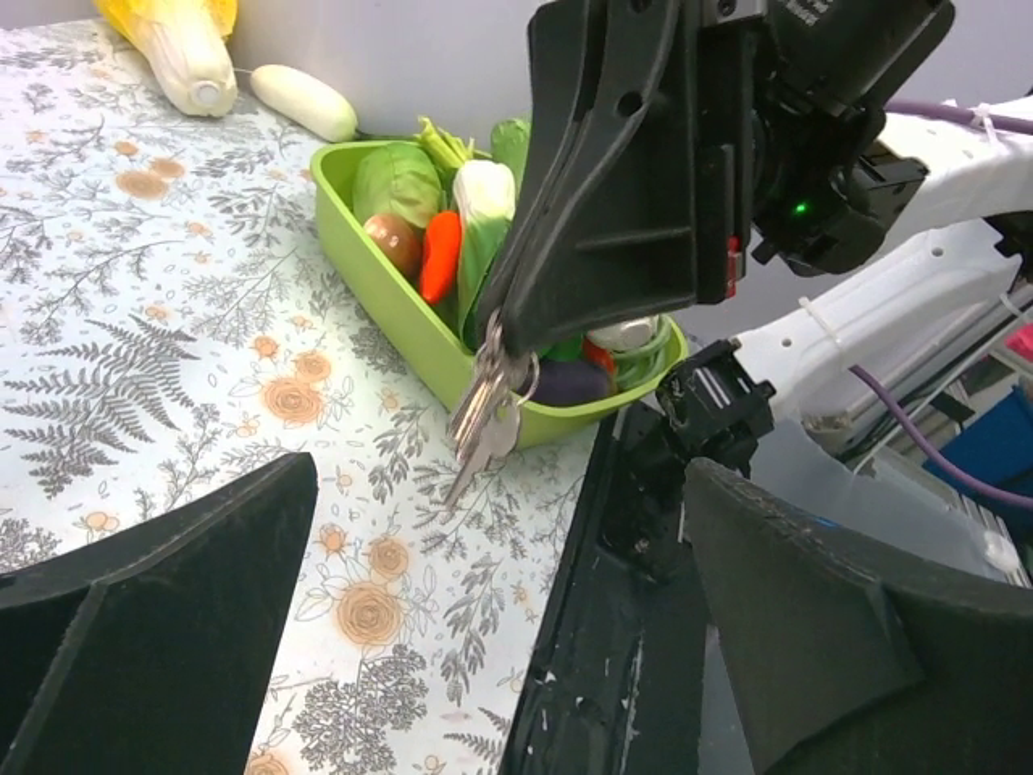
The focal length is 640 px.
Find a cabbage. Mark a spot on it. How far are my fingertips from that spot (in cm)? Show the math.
Where the fingertips would meet: at (498, 470), depth ~ 14.9 cm
Cabbage: at (396, 178), depth ~ 57.6 cm
Forward = object depth - fingertip depth = 57.6 - 14.9 = 42.7 cm
Right of the fingertips ~ -9.7 cm
Down from the fingertips ~ -21.4 cm
Straight-line distance = sqrt(forward**2 + right**2 + down**2) = sqrt(42.7**2 + (-9.7)**2 + (-21.4)**2) = 48.7 cm
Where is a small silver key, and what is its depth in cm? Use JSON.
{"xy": [501, 436], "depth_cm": 17.0}
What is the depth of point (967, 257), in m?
0.439
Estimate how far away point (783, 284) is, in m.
0.743
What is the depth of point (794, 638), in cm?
9.2
